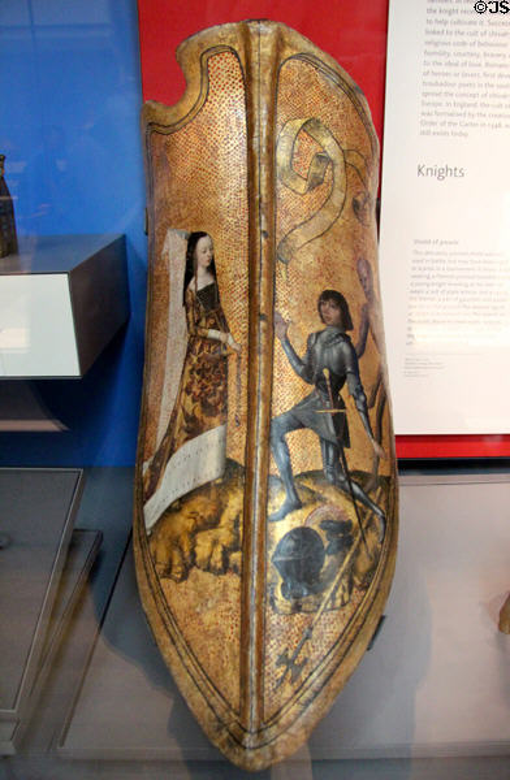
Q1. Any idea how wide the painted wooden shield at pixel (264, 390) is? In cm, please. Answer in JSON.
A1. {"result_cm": 26.4}

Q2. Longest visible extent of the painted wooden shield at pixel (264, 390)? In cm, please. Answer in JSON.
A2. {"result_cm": 82.0}

